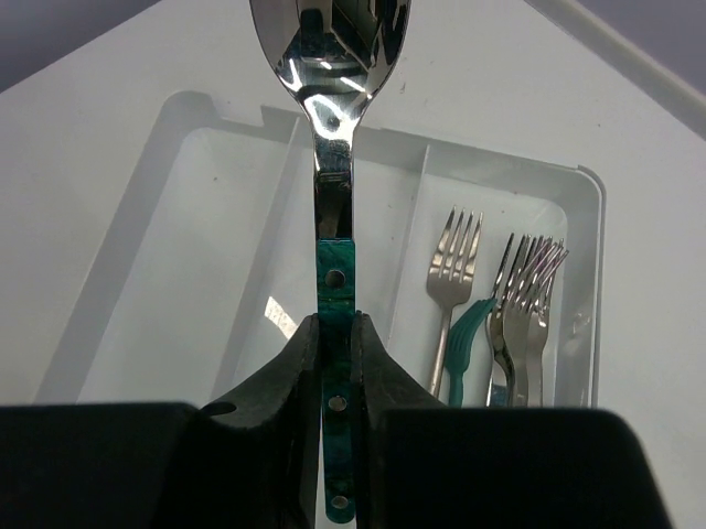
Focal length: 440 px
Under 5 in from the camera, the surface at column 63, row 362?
no
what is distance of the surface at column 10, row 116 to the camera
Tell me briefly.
It's 11 in away.
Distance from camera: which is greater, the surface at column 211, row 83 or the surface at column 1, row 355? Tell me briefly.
It's the surface at column 211, row 83.
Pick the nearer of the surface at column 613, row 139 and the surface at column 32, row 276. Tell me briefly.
Closer: the surface at column 32, row 276
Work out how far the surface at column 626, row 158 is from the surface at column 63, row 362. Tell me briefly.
approx 15 in
